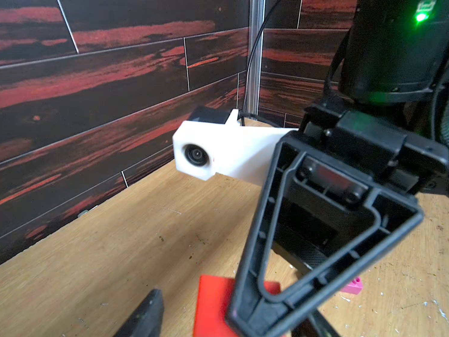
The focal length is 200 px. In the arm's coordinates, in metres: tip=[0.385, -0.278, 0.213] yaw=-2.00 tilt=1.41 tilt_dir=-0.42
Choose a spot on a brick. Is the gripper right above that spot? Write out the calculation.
Brick: at (211, 309)
Where the gripper would land: (221, 297)
Offset right in the picture ≈ -0.004 m
Offset up in the picture ≈ -0.008 m
Picture right, in the arm's axes = (cos(yaw), sin(yaw)) = (cos(-2.00), sin(-2.00)) = (-0.416, -0.909)
Picture up, in the arm's axes = (-sin(yaw), cos(yaw)) = (0.909, -0.416)
Move = offset right · picture right + offset up · picture up = -0.004 · (-0.416, -0.909) + (-0.008) · (0.909, -0.416) = (-0.006, 0.007) m
Goal = tip + move = (0.385, -0.278) + (-0.006, 0.007) = (0.379, -0.271) m
Distance to move = √((-0.006)² + 0.007²) = 0.009 m
Lined up (within 0.02 m)? 0.009 < 0.02, so yes
